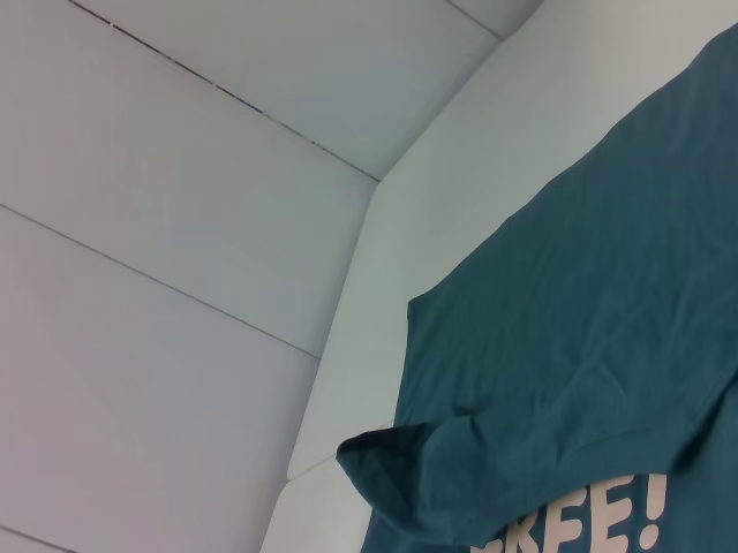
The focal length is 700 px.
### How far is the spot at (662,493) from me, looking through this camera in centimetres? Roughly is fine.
Approximately 36 cm.

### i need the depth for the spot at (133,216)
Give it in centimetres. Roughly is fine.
Approximately 103 cm.

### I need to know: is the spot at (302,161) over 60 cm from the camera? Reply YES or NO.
YES.

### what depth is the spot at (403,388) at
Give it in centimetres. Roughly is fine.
Approximately 73 cm.

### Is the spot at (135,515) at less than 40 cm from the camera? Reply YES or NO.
NO.

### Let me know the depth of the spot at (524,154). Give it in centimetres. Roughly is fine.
Approximately 75 cm.

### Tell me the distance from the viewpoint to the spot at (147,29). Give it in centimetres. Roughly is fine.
Approximately 105 cm.

